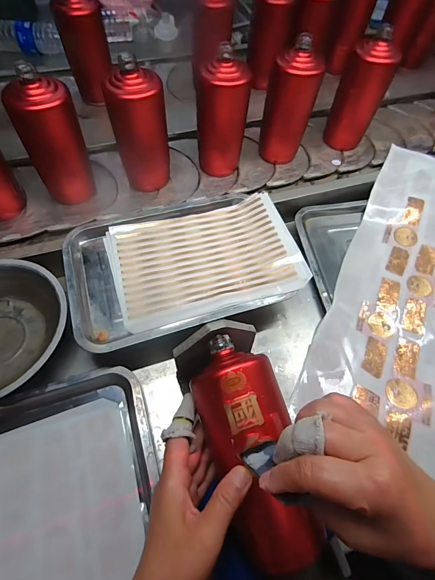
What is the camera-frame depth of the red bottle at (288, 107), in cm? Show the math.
Edge pixels: (310, 34), (271, 164)
Real size parallel to the image plane ≈ 23.6 cm
Apparent size = √((310 − 271)² + (164 − 34)²) = 136 px
Focal length ≈ 320 px
Distance from the camera = focal length × real size / apparent size = 320 × 23.6 / 136 = 55.5 cm
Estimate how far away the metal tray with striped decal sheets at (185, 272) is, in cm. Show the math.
Edge pixels: (68, 303), (292, 236)
Real size parallel to the image plane ≈ 33.5 cm
Apparent size = √((292 − 68)² + (303 − 236)²) = 234 px
Distance from the camera = focal length × real size / apparent size = 320 × 33.5 / 234 = 45.8 cm
